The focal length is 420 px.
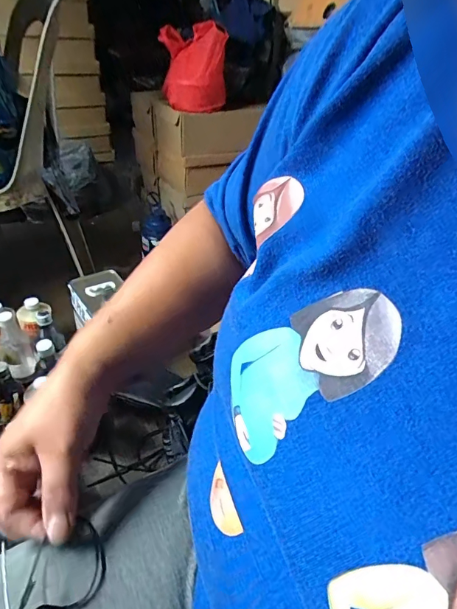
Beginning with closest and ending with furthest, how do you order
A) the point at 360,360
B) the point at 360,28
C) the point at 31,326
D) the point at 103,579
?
the point at 360,360
the point at 360,28
the point at 103,579
the point at 31,326

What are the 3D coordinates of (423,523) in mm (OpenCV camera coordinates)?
(60, 67, 128)

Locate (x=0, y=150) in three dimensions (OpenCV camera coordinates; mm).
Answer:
(-456, -308, 833)

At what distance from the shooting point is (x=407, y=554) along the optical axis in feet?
0.410

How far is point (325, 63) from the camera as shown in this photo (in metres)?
0.205

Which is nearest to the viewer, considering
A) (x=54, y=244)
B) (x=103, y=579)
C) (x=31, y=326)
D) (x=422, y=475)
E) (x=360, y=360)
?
(x=422, y=475)

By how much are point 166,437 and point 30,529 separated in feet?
1.737

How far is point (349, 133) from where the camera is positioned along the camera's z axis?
0.193m

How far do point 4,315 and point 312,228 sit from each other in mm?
843

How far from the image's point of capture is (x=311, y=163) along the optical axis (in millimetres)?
212

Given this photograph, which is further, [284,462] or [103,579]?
[103,579]

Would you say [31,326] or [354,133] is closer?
[354,133]

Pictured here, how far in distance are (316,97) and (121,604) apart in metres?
0.328

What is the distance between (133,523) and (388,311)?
0.255 meters

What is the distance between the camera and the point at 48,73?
0.826 m

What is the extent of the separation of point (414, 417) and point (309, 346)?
0.158ft

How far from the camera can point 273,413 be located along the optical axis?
0.173m

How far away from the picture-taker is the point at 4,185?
0.863 metres

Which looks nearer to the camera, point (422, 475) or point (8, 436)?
point (422, 475)

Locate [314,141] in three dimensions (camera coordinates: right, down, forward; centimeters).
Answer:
(4.3, -8.1, 20.7)

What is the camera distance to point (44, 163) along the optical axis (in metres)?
0.934

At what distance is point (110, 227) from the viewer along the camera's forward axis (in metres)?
1.522

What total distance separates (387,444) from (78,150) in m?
1.719
